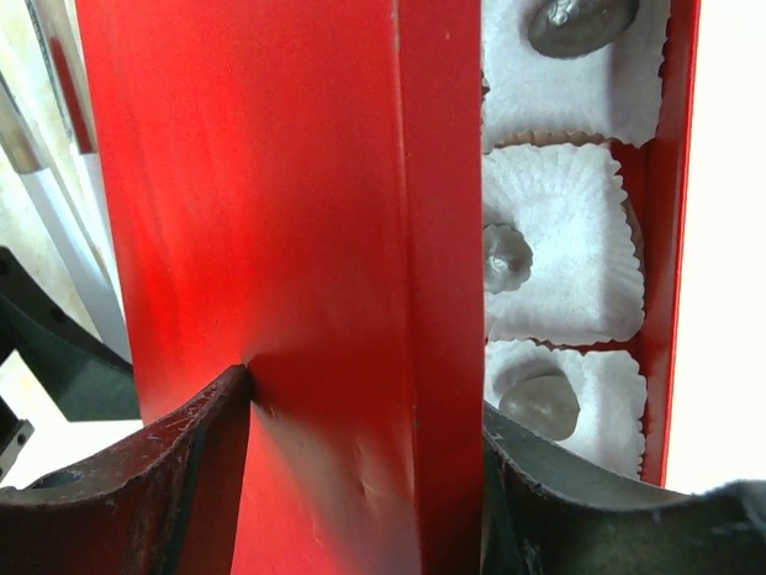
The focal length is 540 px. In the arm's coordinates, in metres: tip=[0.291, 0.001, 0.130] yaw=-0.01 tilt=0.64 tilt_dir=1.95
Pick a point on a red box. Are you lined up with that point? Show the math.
Red box: at (290, 107)
Where the gripper would land, going straight down: (340, 373)
Offset right in the picture ≈ 0.003 m
Offset up in the picture ≈ 0.067 m
Picture right, in the arm's axes = (cos(yaw), sin(yaw)) = (cos(-0.01), sin(-0.01)) = (1.000, -0.010)
Picture up, in the arm's axes = (-sin(yaw), cos(yaw)) = (0.010, 1.000)
Move = offset right · picture right + offset up · picture up = 0.003 · (1.000, -0.010) + 0.067 · (0.010, 1.000) = (0.004, 0.067) m
Goal = tip + move = (0.291, 0.001) + (0.004, 0.067) = (0.295, 0.068) m
Length of the move = √(0.004² + 0.067²) = 0.067 m
Lined up (within 0.02 m)? 0.067 ≥ 0.02, so no
